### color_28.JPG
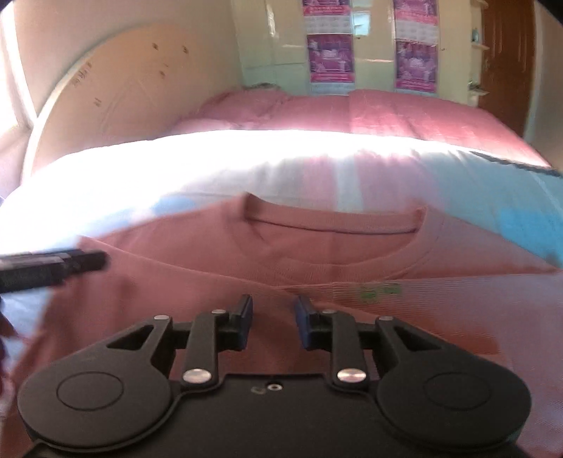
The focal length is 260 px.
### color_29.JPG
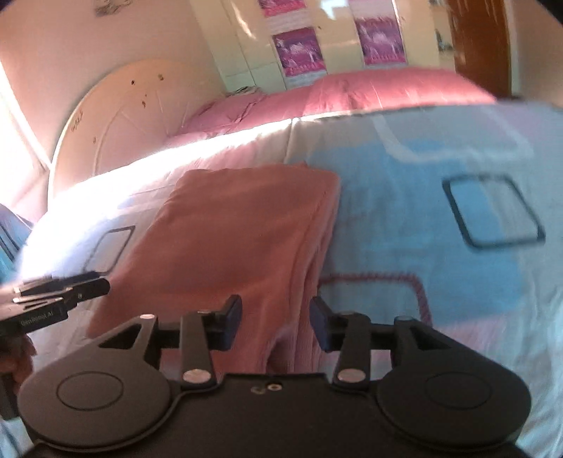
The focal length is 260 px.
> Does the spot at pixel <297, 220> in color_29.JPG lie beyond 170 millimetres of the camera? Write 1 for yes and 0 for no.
1
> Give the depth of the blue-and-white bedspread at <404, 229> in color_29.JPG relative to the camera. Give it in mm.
I'd say 226 millimetres.
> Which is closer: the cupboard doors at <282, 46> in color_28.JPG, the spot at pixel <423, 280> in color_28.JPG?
The spot at pixel <423, 280> in color_28.JPG is nearer the lens.
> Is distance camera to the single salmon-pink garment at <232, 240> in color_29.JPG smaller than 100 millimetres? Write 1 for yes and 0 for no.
0
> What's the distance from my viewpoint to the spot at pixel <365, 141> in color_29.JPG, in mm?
I'd say 352 millimetres.
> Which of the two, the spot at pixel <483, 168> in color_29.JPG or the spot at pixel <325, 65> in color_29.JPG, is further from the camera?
The spot at pixel <325, 65> in color_29.JPG, by depth.
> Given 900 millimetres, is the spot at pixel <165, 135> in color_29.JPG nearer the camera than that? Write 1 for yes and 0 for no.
0
